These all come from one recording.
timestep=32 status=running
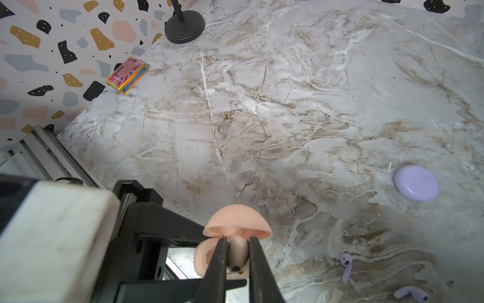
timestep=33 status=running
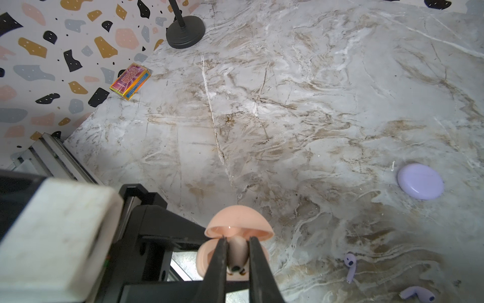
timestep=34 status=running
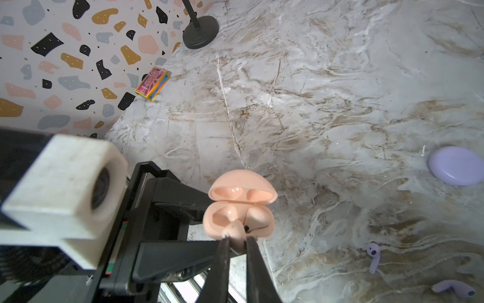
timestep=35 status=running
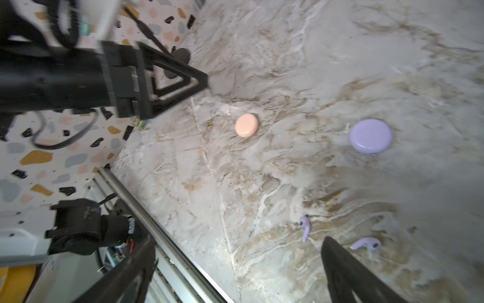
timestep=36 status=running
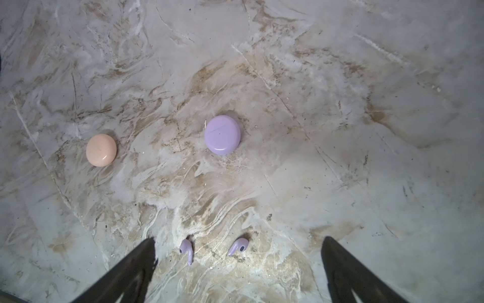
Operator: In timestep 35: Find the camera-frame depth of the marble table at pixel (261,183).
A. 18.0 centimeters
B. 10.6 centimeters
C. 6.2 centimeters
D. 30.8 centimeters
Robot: D.
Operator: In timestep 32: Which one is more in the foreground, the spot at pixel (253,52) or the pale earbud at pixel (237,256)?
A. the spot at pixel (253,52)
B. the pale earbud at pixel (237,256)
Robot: B.
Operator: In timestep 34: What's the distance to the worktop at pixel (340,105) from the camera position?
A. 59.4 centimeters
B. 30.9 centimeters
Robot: B.
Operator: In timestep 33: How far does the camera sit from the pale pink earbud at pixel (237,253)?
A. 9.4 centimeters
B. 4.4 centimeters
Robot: A.
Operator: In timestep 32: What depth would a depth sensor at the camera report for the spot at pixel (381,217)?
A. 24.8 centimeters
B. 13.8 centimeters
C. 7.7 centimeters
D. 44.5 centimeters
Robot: A.
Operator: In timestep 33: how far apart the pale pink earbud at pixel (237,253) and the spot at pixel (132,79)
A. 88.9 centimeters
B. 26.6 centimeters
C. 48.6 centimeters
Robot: C.
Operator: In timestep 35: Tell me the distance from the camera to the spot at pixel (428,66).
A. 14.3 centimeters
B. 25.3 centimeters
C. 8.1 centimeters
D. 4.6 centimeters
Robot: B.
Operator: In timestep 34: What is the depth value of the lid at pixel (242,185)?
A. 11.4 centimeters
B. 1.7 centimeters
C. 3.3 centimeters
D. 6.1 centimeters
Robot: A.
